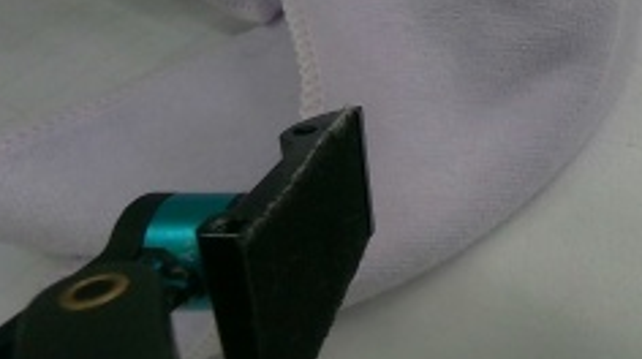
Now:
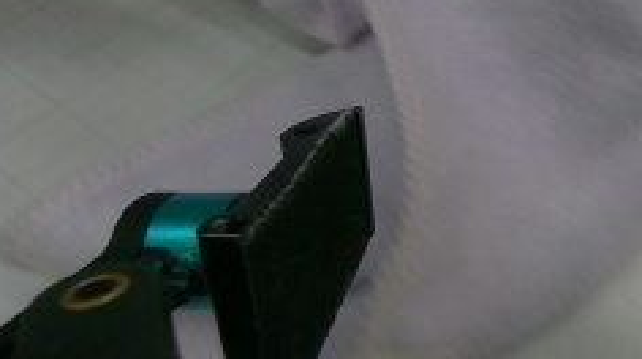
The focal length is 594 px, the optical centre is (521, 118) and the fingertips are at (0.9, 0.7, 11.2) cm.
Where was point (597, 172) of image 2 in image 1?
[494, 119]
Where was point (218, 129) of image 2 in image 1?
[144, 100]
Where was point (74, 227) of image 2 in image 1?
out of view
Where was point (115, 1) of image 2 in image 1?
out of view
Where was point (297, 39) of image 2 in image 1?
[220, 23]
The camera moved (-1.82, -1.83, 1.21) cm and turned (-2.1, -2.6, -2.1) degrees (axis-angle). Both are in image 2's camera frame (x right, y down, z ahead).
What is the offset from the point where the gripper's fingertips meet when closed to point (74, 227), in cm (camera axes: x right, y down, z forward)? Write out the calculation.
In image 1: out of view, so can't triangulate
Depth by eye: about 16.2 cm
Right of the camera = (x - centre x) * depth / focal length = (74 - 521) * 16.2 / 594 = -12.2 cm
Down from the camera = (y - centre y) * depth / focal length = (227 - 118) * 16.2 / 594 = 3.0 cm
From the fingertips = (right, down, depth) - fingertips = (-12.2, 3.0, 16.2) - (0.9, 0.7, 11.2) = (-13.1, 2.3, 5.0) cm
Is that point where the fingertips would close? no
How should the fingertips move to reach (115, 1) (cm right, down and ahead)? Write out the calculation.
In image 1: out of view, so can't triangulate
Depth by eye: about 23.0 cm
Right of the camera: about -15.9 cm
Down from the camera: about -4.6 cm
From the fingertips = (right, down, depth) - fingertips = (-15.9, -4.6, 23.0) - (0.9, 0.7, 11.2) = (-16.8, -5.3, 11.8) cm
Is that point where the fingertips would close? no
